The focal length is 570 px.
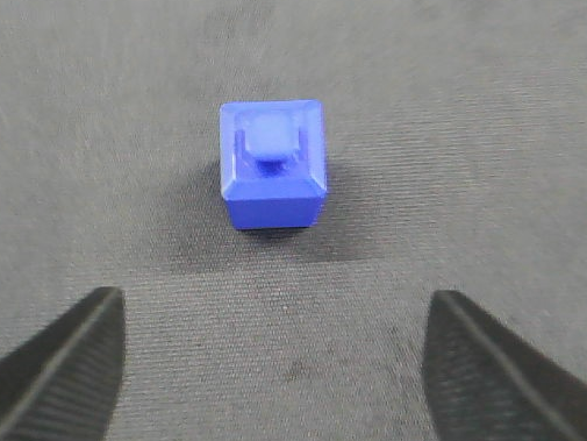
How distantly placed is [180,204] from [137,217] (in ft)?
0.077

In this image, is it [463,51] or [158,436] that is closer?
[158,436]

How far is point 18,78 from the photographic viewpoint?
1.049 ft

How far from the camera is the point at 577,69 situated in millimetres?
335

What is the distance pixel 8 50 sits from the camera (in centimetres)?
32.3

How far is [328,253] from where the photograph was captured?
0.307 metres

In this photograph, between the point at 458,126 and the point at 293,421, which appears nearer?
the point at 293,421

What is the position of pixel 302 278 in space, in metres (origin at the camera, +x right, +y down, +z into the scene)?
(0.005, 0.030, 0.304)

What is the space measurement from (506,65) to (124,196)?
22.8cm

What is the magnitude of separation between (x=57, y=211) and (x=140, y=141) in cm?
5.7

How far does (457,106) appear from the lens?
1.073ft

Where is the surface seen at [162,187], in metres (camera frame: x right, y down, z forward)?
(-0.071, -0.018, 0.310)

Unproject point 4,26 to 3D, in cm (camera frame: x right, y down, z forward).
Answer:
(-16.7, -11.2, 32.6)

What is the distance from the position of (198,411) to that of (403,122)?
0.187 meters

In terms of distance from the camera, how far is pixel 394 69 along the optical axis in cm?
33.0

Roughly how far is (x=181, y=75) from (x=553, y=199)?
0.712 feet

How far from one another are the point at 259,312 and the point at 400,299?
0.073 m

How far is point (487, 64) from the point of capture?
33.3 centimetres

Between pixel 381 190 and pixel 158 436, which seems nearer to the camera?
pixel 158 436

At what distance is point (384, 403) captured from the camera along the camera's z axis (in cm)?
29.4

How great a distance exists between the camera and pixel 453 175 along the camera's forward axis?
1.045 feet
